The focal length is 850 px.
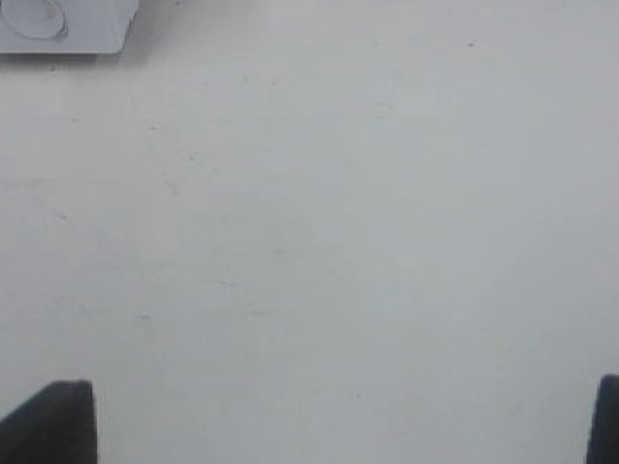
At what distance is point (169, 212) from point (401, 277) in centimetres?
13.0

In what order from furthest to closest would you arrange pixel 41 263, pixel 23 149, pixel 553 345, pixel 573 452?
1. pixel 23 149
2. pixel 41 263
3. pixel 553 345
4. pixel 573 452

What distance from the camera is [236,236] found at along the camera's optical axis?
1.478 feet

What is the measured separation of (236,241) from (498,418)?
0.161 metres

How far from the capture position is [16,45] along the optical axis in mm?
513

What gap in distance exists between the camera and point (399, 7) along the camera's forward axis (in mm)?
570

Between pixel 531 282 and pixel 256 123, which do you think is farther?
pixel 256 123

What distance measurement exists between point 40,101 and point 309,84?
161 millimetres

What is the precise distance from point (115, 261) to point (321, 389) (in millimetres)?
129

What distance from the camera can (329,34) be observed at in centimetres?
55.3

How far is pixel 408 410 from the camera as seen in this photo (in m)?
0.385

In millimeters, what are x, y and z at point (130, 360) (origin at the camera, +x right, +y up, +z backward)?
(-84, -60, -406)

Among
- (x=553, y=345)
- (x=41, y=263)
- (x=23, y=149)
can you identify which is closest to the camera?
(x=553, y=345)

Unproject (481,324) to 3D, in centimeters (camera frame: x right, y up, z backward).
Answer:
(8.4, -4.5, -41.2)

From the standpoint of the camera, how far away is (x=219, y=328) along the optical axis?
41.5cm

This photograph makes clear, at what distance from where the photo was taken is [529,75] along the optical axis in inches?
20.72

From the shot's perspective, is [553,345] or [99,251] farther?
[99,251]

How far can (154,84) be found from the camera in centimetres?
52.5

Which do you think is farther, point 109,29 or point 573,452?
point 109,29

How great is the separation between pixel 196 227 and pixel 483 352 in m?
0.163

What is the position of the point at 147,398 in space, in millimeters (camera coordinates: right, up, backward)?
(-74, -76, -394)

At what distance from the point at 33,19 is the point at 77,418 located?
43.3 centimetres

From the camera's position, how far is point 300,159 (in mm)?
484
